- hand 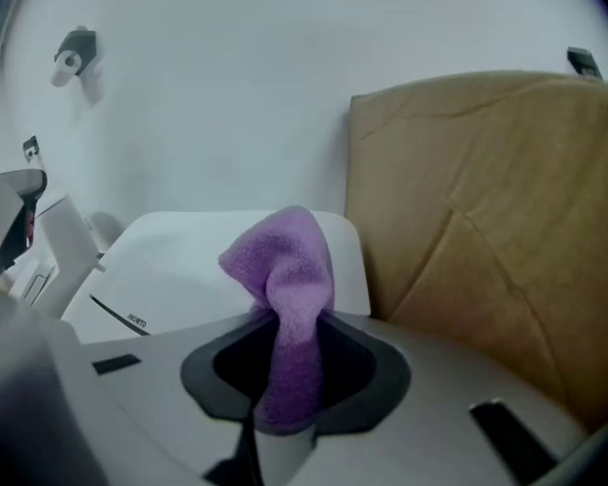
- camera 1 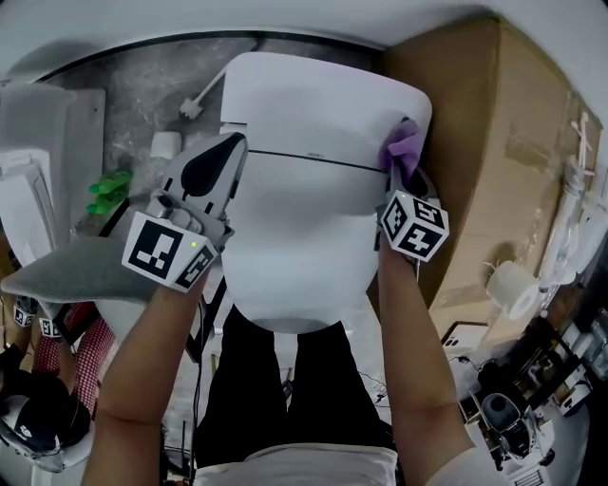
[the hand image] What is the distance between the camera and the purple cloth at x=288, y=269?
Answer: Roughly 10.2 cm.
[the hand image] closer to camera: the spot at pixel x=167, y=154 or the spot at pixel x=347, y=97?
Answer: The closer one is the spot at pixel x=347, y=97.
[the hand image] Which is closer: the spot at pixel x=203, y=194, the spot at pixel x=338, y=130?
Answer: The spot at pixel x=338, y=130, it seems.
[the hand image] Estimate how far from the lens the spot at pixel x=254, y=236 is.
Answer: Close to 10.1 cm.
